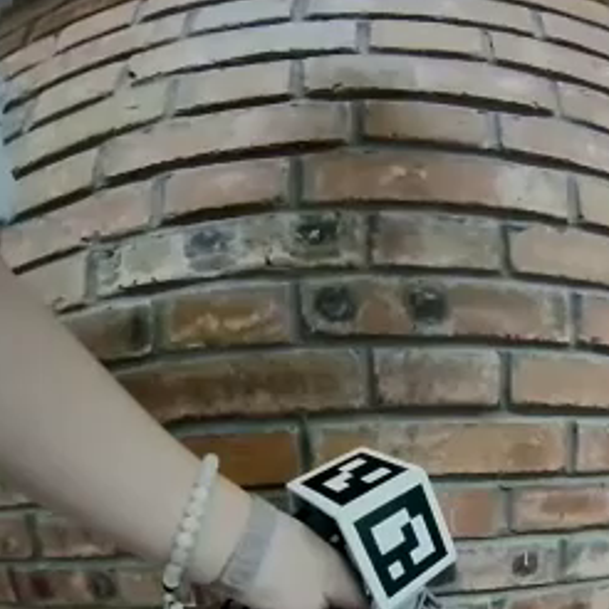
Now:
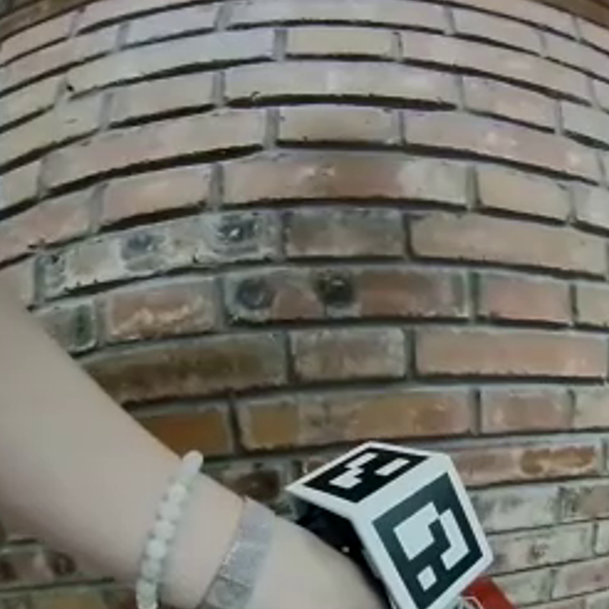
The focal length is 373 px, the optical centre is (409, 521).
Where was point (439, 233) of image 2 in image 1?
[540, 248]
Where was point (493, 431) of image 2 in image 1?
[589, 470]
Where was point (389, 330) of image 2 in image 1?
[484, 352]
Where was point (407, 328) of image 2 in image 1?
[503, 350]
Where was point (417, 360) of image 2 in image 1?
[512, 387]
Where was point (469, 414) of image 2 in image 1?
[564, 450]
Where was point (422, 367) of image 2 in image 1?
[517, 395]
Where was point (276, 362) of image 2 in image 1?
[356, 382]
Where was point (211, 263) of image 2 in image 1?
[287, 267]
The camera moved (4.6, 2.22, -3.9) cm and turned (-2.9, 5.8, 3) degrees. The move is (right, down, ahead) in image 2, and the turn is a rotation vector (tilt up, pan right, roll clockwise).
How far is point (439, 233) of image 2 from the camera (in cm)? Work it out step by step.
Match in image 1: (540, 248)
Lens distortion: too large to triangulate
Depth ≈ 31.9 cm
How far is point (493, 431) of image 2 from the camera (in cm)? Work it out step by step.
Match in image 1: (589, 470)
Lens distortion: too large to triangulate
Depth ≈ 40.0 cm
